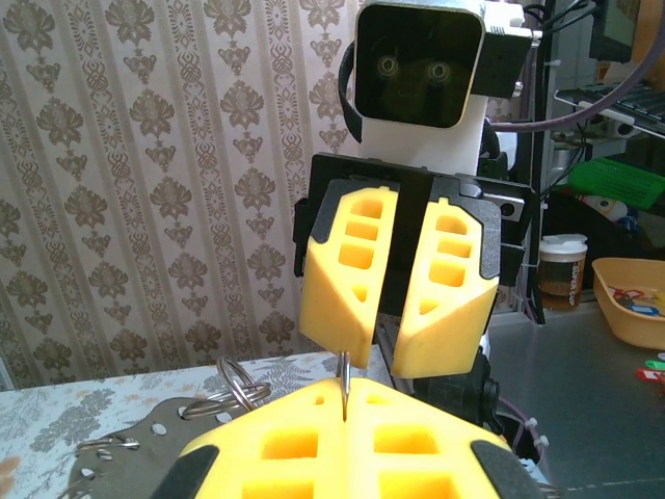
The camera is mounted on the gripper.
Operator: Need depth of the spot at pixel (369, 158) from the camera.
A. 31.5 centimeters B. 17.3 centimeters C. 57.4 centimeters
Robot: B
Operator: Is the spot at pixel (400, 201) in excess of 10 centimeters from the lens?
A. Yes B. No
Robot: A
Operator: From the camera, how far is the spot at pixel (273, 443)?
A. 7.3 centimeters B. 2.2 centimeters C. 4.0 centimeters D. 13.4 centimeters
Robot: A
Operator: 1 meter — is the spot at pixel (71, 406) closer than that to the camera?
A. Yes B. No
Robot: A
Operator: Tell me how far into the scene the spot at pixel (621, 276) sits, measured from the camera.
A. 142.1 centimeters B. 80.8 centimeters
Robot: B
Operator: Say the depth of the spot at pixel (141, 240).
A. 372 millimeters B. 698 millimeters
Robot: B
